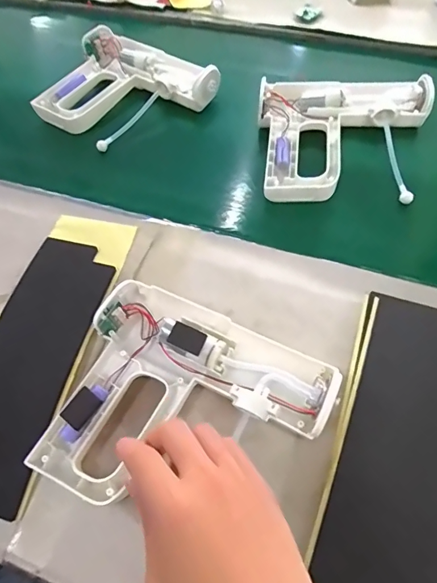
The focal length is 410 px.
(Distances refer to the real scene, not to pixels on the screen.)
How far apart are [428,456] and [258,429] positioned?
134mm

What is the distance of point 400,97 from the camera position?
0.525 metres

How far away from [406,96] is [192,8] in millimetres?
397

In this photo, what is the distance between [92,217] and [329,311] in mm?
285

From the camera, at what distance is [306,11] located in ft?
2.107

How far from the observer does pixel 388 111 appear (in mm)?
498

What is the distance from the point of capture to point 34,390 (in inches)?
16.23

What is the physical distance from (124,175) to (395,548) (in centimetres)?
47.7

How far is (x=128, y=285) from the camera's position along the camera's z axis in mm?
382

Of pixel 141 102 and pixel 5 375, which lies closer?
pixel 5 375

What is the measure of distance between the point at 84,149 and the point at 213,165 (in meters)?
0.180

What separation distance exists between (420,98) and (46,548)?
2.042 feet

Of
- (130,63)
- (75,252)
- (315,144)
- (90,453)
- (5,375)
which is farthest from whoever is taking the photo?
(130,63)

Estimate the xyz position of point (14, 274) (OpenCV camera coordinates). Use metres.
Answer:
(-0.219, -0.018, 0.435)

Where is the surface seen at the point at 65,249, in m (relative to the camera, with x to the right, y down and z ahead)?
(-0.169, -0.047, 0.450)

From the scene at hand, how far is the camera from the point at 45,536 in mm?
335

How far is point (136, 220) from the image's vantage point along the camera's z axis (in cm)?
46.5

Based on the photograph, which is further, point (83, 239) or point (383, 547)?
point (83, 239)

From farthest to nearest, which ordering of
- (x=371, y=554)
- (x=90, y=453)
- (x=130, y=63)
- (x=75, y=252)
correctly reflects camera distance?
(x=130, y=63), (x=75, y=252), (x=90, y=453), (x=371, y=554)

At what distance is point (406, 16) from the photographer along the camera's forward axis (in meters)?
0.632

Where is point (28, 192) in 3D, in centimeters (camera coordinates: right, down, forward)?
(-23.6, -12.3, 50.1)

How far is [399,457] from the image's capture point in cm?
33.2
